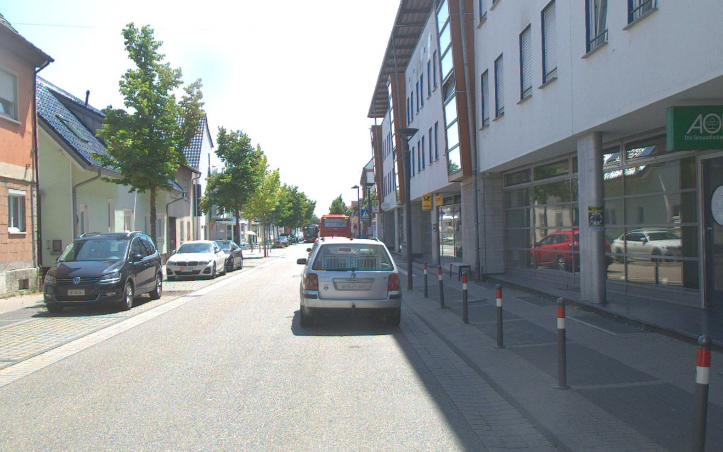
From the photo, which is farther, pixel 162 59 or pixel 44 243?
pixel 44 243

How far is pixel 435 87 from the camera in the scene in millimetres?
29895

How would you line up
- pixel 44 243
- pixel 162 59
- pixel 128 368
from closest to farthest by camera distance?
1. pixel 128 368
2. pixel 162 59
3. pixel 44 243

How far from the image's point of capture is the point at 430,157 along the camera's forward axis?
107 feet

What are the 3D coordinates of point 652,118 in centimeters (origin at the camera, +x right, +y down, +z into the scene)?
(465, -164, 1200)

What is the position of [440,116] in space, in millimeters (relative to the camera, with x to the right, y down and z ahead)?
(3071, -4058, 29022)

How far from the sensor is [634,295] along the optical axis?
44.5ft

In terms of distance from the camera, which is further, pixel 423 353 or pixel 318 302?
pixel 318 302

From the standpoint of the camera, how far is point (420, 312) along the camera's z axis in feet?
47.6

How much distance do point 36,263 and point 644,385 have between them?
20119 mm

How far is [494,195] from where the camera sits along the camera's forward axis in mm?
21569

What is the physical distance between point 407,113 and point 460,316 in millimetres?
28731

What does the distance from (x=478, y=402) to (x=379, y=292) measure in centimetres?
495

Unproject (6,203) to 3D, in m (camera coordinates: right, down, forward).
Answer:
(-9.99, -0.60, 20.64)

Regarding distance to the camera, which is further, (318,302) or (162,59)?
(162,59)

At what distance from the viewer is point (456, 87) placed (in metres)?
21.9

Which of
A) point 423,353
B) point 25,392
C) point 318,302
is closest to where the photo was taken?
point 25,392

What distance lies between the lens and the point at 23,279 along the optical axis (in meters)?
21.6

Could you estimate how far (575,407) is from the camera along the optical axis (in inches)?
255

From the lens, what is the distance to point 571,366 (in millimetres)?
7524

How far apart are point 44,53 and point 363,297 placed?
16169 millimetres

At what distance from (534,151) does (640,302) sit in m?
5.33

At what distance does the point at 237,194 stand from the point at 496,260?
20656 millimetres
